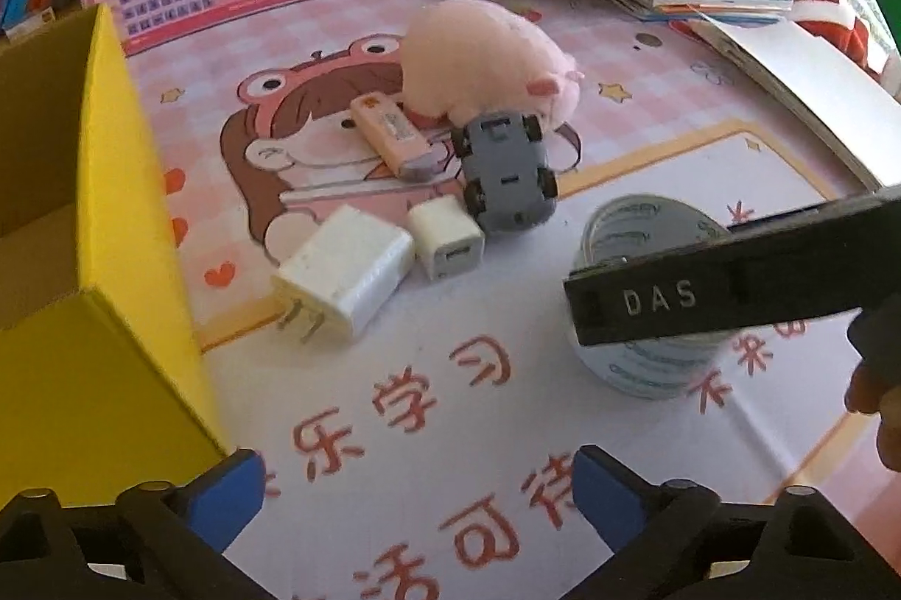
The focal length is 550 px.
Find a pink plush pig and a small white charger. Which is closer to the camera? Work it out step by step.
Pink plush pig: at (470, 58), depth ≈ 28.3 cm
Small white charger: at (355, 261), depth ≈ 23.3 cm
Compare the depths: 23.3 < 28.3
Closer: small white charger
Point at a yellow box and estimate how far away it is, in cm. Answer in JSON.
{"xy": [12, 341], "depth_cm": 10.6}
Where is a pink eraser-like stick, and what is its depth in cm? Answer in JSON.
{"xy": [380, 118], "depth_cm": 30.6}
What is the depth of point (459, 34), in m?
0.281
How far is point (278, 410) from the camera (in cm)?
22.3
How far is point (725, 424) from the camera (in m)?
0.218
